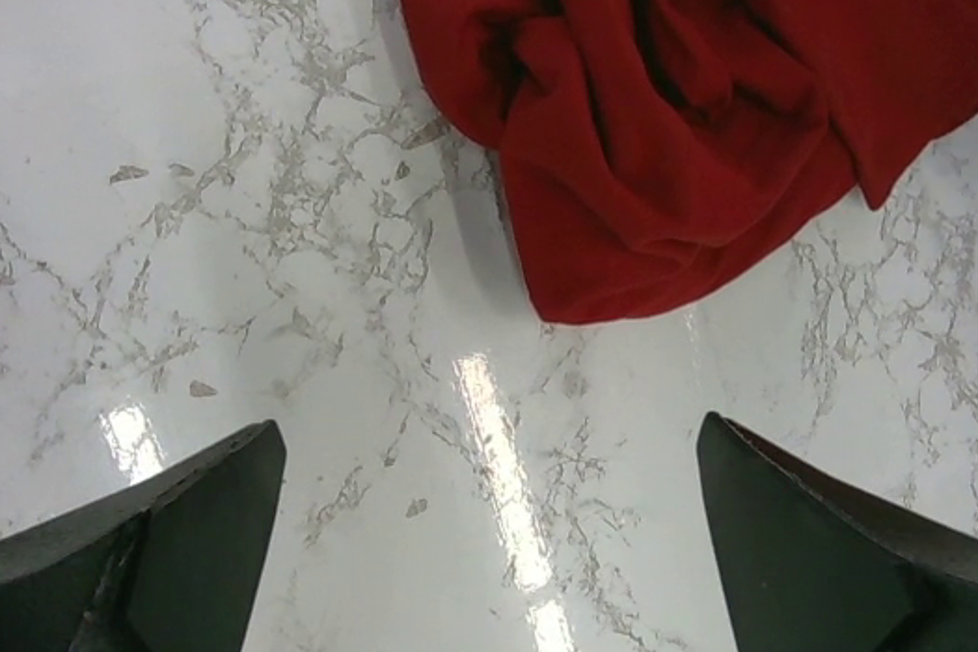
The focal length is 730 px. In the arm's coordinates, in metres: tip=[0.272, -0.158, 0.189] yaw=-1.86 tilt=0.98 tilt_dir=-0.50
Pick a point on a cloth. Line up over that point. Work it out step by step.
Cloth: at (684, 69)
Where the gripper would land: (372, 419)
Error right in the image: about 0.119 m
Error up in the image: about 0.144 m
Image right, in the arm's axes = (cos(yaw), sin(yaw)) = (cos(-1.86), sin(-1.86)) = (-0.285, -0.958)
Image up, in the arm's axes = (-sin(yaw), cos(yaw)) = (0.958, -0.285)
Move = error right * image right + error up * image up = 0.119 * (-0.285, -0.958) + 0.144 * (0.958, -0.285) = (0.104, -0.155) m
New position = tip + move = (0.272, -0.158) + (0.104, -0.155) = (0.376, -0.313) m
Distance to move = sqrt(0.104^2 + (-0.155)^2) = 0.187 m
Lined up already (within 0.02 m)? 0.187 >= 0.02, so no
